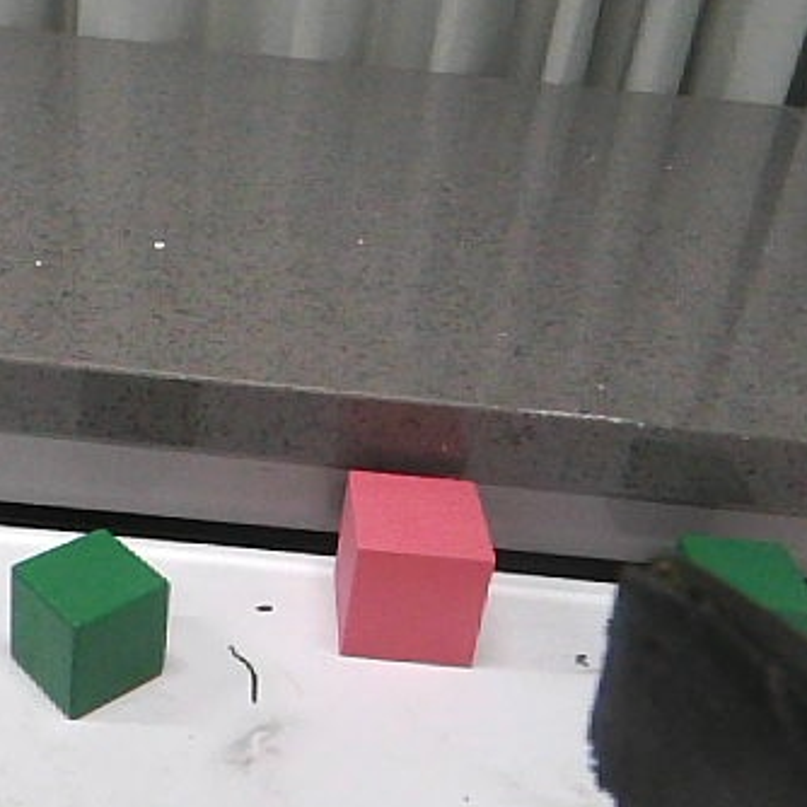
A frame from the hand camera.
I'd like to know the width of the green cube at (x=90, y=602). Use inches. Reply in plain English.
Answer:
Roughly 3.0 inches.
